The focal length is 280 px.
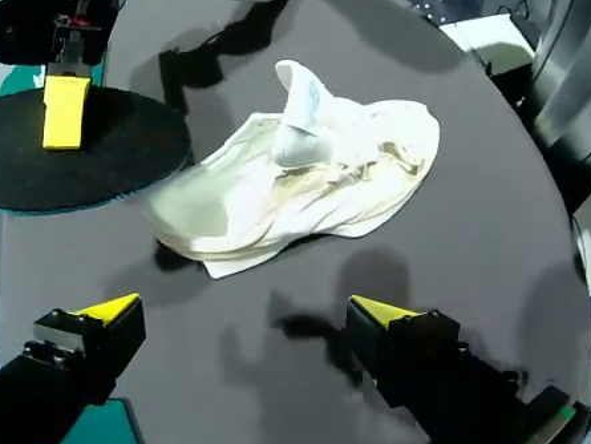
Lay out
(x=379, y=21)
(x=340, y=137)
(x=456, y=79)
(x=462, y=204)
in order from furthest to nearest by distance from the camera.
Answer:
(x=379, y=21) → (x=456, y=79) → (x=462, y=204) → (x=340, y=137)

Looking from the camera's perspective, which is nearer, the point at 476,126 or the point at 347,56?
the point at 476,126

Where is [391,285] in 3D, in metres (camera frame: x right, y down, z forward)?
(0.095, 0.062, 0.261)

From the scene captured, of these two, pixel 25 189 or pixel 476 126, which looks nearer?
pixel 25 189

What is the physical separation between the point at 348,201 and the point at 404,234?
0.271 feet

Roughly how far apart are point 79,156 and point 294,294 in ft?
0.73

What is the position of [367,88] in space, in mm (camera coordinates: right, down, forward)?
(96, -166, 321)

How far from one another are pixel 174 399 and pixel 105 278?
182 mm

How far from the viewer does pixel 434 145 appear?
24.0cm

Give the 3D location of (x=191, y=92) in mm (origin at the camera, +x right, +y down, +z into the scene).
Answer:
(-152, -194, 368)

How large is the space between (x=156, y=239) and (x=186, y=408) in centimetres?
20.8

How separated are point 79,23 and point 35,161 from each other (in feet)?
0.33

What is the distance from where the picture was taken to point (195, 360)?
0.870ft

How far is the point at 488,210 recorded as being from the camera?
26.0cm

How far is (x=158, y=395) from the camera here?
0.26m

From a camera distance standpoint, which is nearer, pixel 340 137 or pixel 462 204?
pixel 340 137

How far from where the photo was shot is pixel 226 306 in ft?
0.91

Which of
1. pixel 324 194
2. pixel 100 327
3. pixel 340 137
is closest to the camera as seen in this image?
pixel 100 327

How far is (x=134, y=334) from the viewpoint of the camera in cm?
9.0

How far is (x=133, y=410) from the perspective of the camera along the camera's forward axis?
252 mm

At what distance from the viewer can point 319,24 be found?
366 millimetres

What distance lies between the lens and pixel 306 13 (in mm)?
378

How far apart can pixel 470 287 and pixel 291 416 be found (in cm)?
22.2
